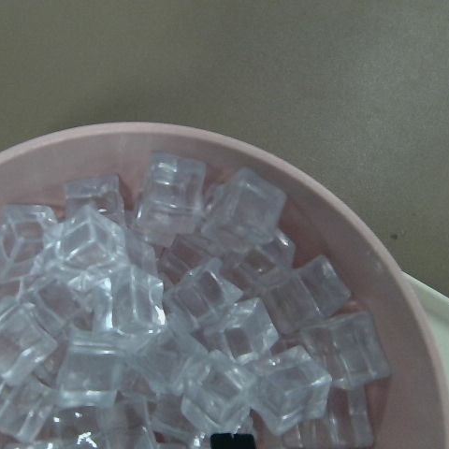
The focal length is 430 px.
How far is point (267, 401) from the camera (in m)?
0.169
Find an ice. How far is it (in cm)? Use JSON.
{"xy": [344, 343], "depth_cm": 16.2}
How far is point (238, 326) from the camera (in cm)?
17.6
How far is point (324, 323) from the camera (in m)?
0.166
